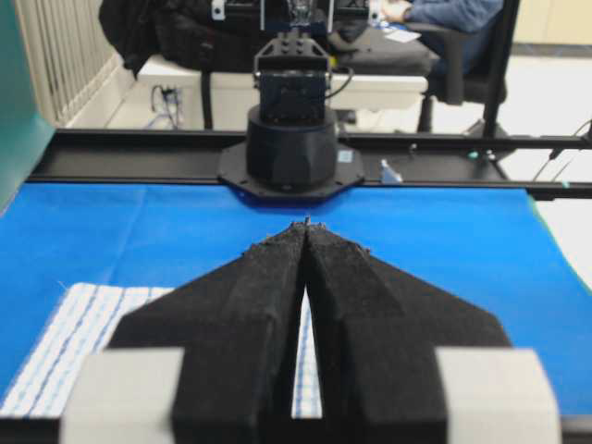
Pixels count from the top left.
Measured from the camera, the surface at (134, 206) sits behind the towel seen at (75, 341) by 22.3 centimetres.
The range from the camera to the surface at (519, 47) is 396.1 centimetres.
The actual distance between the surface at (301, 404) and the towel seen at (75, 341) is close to 23.0 centimetres.
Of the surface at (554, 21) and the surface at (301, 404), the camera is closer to the surface at (301, 404).
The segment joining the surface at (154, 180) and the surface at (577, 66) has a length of 371.0 centimetres.
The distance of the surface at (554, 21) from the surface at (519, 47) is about 26.5 centimetres.
